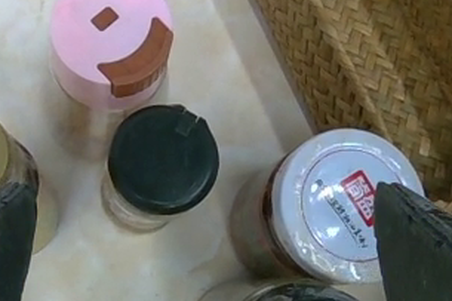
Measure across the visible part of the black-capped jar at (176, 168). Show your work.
Real size ~ 4.0 cm
Edges: (107, 168), (218, 168)
Apparent size = 218 - 107 = 111 px
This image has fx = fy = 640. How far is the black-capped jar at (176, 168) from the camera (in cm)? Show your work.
Distance from the camera = focal length * real size / apparent size = 640 * 4.0 / 111 = 23.1 cm
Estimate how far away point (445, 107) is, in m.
0.375
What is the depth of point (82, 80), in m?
0.236
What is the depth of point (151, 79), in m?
0.246
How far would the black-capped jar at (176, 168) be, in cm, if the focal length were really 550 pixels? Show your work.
Distance from the camera = focal length * real size / apparent size = 550 * 4.0 / 111 = 19.8 cm
